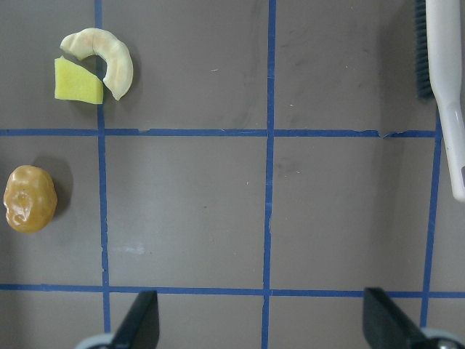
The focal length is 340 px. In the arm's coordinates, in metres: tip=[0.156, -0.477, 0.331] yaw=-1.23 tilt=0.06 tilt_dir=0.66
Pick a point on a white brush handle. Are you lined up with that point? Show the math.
White brush handle: at (443, 12)
Where the gripper would land: (248, 204)
Offset right in the picture ≈ 0.237 m
Offset up in the picture ≈ 0.235 m
Picture right, in the arm's axes = (cos(yaw), sin(yaw)) = (cos(-1.23), sin(-1.23)) = (0.334, -0.942)
Picture up, in the arm's axes = (-sin(yaw), cos(yaw)) = (0.942, 0.334)
Move = offset right × picture right + offset up × picture up = 0.237 × (0.334, -0.942) + 0.235 × (0.942, 0.334) = (0.301, -0.145) m
New position = tip + move = (0.156, -0.477) + (0.301, -0.145) = (0.457, -0.622) m
Distance to move = √(0.301² + (-0.145)²) = 0.334 m
Lined up (within 0.02 m)? 0.334 ≥ 0.02, so no
